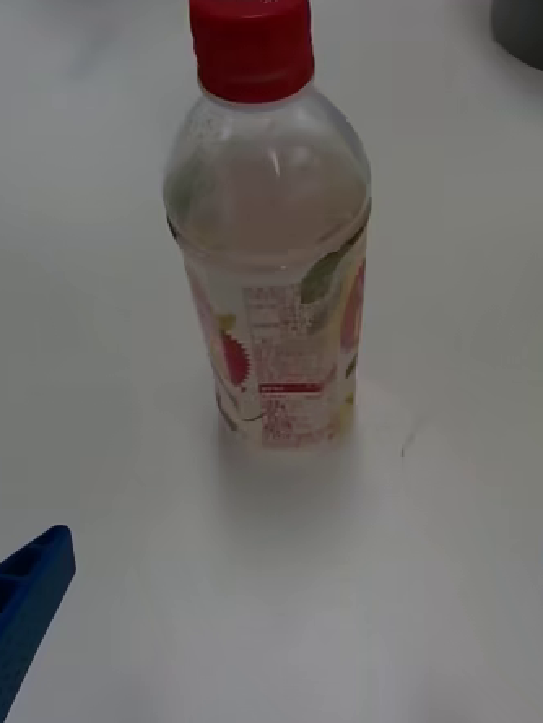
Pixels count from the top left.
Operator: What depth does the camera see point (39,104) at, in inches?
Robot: 18.5 inches.
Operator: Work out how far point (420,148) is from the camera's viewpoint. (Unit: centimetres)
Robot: 43.4 centimetres.
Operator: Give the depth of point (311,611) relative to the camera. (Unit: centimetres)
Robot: 27.0 centimetres.
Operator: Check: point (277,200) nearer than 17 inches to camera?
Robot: Yes.
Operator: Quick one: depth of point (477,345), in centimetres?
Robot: 34.1 centimetres.
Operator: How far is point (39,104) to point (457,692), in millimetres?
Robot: 456 millimetres.
